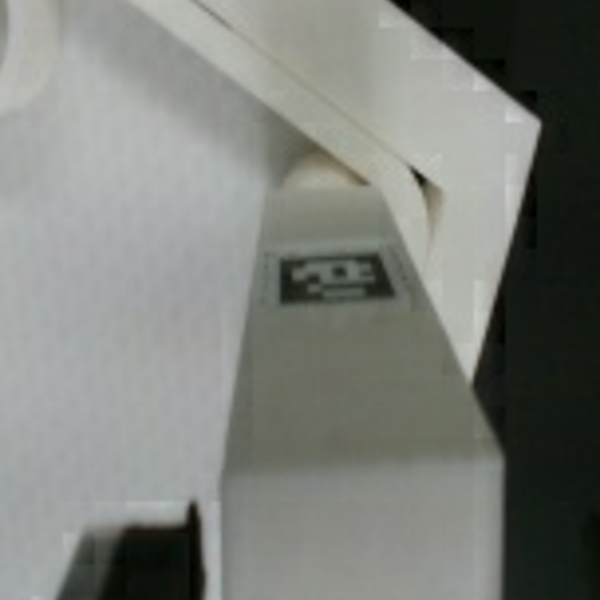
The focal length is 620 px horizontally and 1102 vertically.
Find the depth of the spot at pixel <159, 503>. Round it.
The camera is separated from the spot at pixel <159, 503> by 21 cm.
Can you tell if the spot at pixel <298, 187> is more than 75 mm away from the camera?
Yes.
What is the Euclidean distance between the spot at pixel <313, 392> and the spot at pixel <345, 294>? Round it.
Between the spot at pixel <313, 392> and the spot at pixel <345, 294>, the distance is 3 cm.
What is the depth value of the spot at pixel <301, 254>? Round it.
The camera is separated from the spot at pixel <301, 254> by 12 cm.
